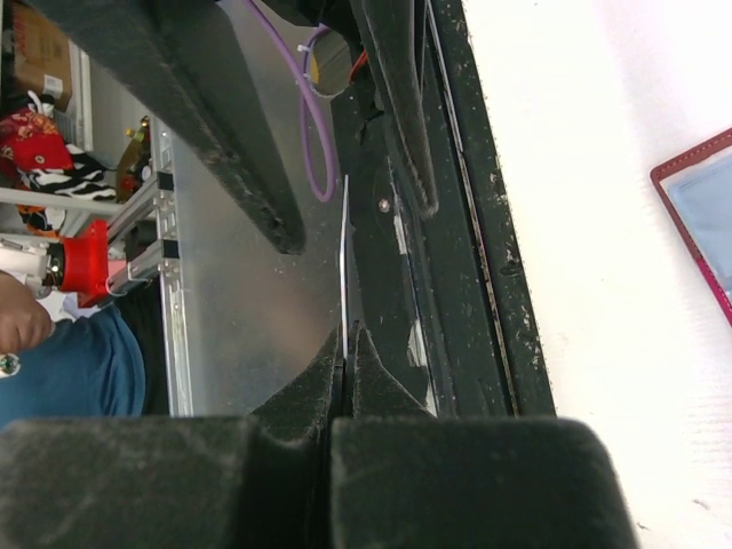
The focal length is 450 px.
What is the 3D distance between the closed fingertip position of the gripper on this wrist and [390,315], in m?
0.252

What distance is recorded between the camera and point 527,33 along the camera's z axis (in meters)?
0.319

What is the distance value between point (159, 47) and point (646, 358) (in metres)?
0.285

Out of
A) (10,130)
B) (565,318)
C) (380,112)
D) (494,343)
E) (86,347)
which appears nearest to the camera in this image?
(565,318)

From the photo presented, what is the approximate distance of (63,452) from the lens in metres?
0.033

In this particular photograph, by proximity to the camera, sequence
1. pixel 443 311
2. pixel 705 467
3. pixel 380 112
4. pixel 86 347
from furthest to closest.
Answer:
pixel 86 347
pixel 380 112
pixel 443 311
pixel 705 467

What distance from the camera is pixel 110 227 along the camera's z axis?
2.931 feet

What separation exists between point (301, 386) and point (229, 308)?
1.739 ft

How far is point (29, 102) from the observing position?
1761 mm

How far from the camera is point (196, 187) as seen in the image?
67.9 centimetres

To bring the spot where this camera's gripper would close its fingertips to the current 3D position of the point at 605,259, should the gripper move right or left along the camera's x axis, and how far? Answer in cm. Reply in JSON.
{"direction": "right", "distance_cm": 15.5}

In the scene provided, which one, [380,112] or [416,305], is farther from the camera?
[380,112]

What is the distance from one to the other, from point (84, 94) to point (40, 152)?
37.8cm

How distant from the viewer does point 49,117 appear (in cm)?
176.6

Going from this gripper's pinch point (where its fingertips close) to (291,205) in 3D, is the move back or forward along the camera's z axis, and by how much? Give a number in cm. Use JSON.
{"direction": "back", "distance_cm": 2.9}

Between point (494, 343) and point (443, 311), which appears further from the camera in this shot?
point (443, 311)

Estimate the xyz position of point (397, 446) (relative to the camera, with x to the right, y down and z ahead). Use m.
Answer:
(0.002, 0.012, 0.033)

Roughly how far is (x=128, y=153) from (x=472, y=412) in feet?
7.094

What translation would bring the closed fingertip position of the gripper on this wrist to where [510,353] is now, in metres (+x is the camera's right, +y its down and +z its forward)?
(0.109, 0.036, 0.176)

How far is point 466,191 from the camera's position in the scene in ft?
1.163

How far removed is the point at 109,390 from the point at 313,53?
2.461 ft

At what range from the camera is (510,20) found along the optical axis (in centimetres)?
32.9

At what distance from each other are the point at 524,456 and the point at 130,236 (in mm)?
941

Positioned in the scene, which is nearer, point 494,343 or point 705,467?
point 705,467

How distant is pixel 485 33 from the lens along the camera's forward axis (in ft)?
1.127

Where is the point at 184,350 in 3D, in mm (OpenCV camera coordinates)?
(-284, 113, 689)

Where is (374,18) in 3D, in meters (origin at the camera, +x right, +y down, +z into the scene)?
(0.001, -0.051, 0.088)
